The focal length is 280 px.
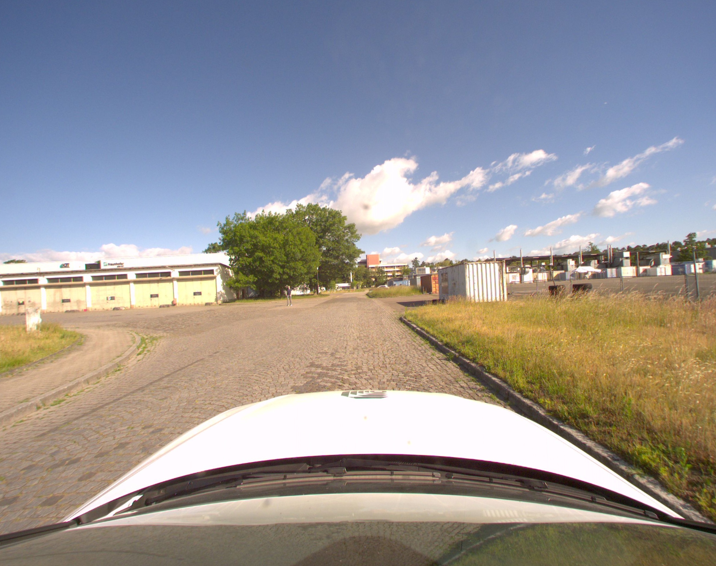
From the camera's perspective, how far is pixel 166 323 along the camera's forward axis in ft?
53.1

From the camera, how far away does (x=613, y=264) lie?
73778 mm

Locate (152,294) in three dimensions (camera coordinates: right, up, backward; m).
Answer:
(-28.46, -1.60, -38.68)

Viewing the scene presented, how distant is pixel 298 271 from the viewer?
126ft

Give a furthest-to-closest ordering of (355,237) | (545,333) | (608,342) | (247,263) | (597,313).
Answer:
(355,237), (247,263), (597,313), (545,333), (608,342)

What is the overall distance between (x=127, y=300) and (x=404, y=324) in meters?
43.7

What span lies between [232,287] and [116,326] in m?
21.4

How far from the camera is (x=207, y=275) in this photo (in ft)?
138

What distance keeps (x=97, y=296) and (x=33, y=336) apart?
126 ft

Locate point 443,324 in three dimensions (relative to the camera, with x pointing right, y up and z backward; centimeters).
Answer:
(262, -125, -852)

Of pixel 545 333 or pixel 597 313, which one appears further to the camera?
pixel 597 313

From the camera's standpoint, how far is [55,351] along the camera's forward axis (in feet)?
25.0

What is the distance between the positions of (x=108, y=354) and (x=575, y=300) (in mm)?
12625

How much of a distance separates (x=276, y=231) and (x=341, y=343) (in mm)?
33170

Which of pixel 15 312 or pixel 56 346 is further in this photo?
pixel 15 312

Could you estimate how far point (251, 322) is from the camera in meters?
13.8

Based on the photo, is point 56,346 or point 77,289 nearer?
point 56,346

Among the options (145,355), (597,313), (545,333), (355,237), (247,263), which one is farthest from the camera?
(355,237)

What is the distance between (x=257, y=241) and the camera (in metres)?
37.0

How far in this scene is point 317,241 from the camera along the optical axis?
50.5 m

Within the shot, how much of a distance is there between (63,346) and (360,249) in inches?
1912

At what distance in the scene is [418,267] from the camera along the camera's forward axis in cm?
7026

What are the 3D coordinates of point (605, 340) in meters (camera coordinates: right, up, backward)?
(4.00, -0.91, -4.44)
